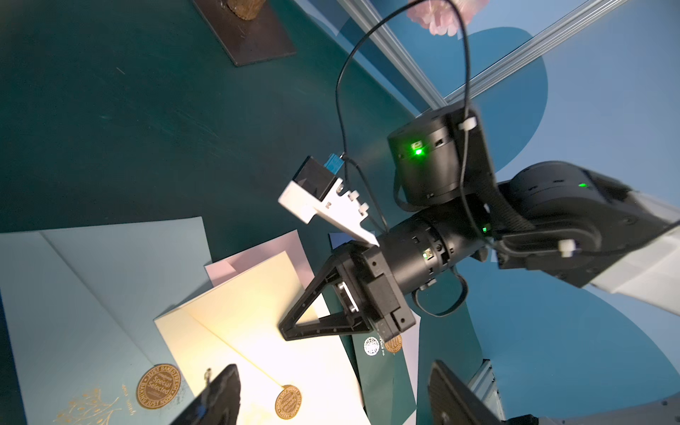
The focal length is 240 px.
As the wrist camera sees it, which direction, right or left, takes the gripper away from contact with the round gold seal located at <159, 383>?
right

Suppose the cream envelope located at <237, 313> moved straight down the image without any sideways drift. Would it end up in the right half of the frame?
no

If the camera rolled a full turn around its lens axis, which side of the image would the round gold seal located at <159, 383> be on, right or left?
left

